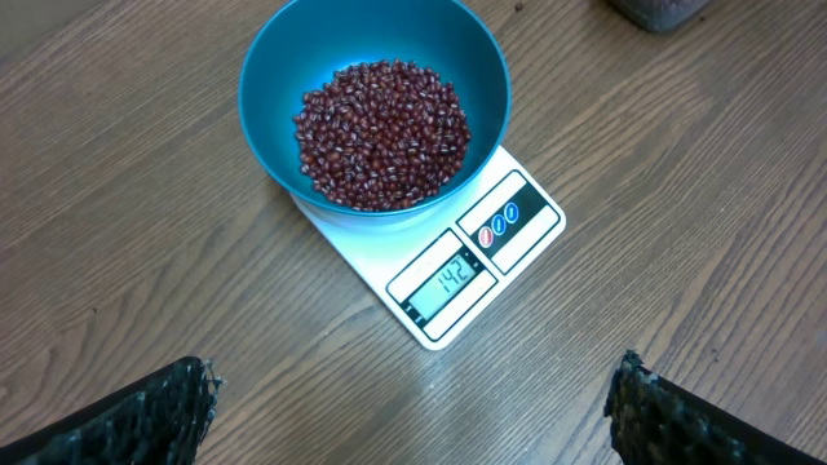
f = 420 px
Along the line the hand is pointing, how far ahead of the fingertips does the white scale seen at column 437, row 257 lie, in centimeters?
20.2cm in the pointing direction.
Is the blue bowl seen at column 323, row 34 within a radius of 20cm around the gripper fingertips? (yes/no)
no
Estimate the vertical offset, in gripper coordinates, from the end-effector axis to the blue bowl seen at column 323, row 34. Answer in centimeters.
It's 6.9cm up in the gripper's frame.
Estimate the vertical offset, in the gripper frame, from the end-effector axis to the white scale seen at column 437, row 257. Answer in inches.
Move 3.2in down.
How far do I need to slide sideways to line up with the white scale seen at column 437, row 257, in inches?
From here, 0.6in right.
